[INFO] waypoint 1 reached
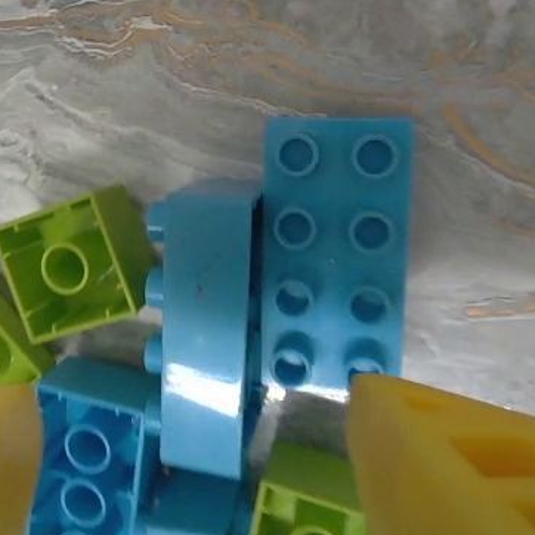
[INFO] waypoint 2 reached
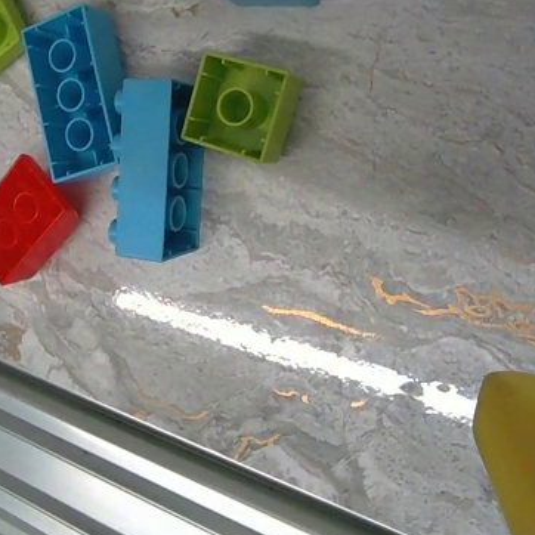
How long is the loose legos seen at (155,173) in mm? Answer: 63 millimeters.
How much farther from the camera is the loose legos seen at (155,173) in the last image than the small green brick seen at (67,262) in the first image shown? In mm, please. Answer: 50 millimeters.
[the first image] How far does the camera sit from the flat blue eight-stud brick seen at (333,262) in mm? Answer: 128 millimeters.
